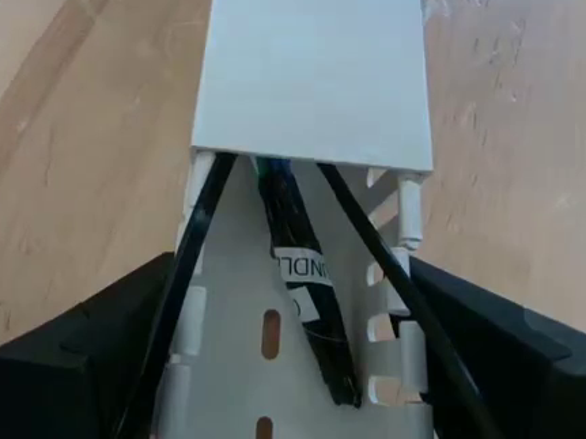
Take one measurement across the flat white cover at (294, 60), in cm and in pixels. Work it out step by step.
Real size ≈ 4.7 cm
Edges: (205, 60), (423, 60)
Size in the image = 423 − 205 = 218 px
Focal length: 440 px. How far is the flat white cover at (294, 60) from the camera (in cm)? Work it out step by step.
Depth = focal length × real size ÷ size in the image = 440 × 4.7 ÷ 218 = 9.5 cm
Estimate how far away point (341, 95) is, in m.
0.092
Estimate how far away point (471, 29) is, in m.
0.177
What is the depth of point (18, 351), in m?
0.060
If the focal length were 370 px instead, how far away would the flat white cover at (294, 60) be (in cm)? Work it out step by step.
Depth = focal length × real size ÷ size in the image = 370 × 4.7 ÷ 218 = 8.0 cm
